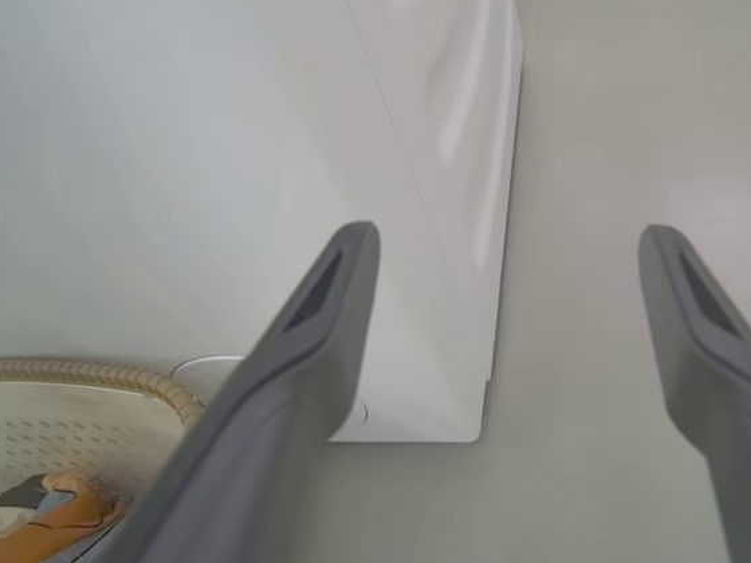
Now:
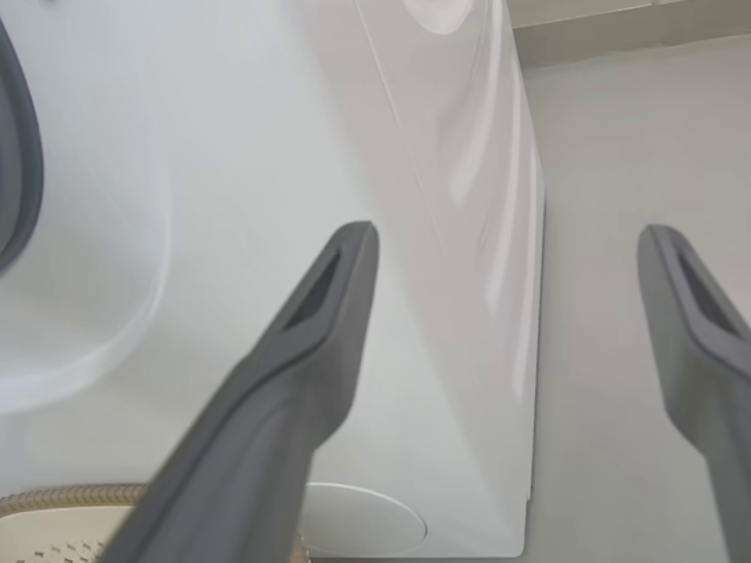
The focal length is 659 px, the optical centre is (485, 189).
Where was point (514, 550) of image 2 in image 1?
[469, 435]
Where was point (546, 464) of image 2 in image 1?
[511, 345]
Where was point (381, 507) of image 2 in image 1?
hidden
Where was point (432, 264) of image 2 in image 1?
[356, 76]
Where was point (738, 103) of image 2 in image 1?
out of view
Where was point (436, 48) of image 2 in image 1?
out of view
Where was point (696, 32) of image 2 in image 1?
out of view
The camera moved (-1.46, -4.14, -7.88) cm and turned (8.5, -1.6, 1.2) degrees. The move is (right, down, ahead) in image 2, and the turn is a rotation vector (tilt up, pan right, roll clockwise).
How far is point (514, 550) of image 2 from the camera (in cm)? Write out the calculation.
In image 1: (469, 435)
Lens distortion: small
With the camera's turn undone = (469, 435) rotated by (-8.5, 1.6, -1.2) degrees = (494, 554)
Shift in x = 494 - 514 = -20 px
Pixels from centre = 494 - 485 = 9 px
Depth = (focal length × move right - pixels from centre × move ahead) / shift = (659 × (-1.46) - 9 × (-7.88)) / (-20) = (-962.14 - (-70.92)) / (-20) = -891.22 / (-20) = 44.6 cm
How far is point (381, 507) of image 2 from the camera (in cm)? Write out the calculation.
In image 1: hidden, so can't triangulate
Estimated depth ≈ 41.1 cm
